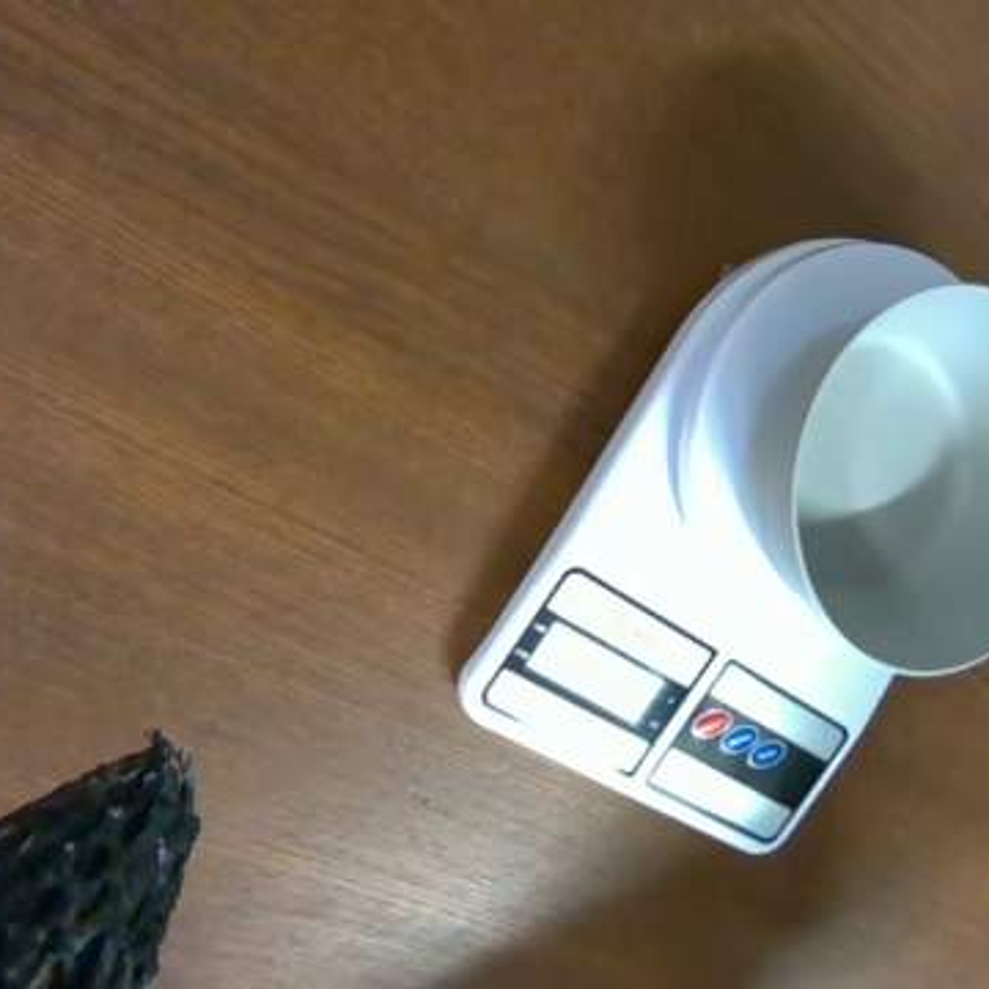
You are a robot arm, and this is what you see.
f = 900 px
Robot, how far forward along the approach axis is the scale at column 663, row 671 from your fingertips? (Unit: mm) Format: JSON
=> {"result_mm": 184}
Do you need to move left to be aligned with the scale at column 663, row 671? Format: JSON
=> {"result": false}
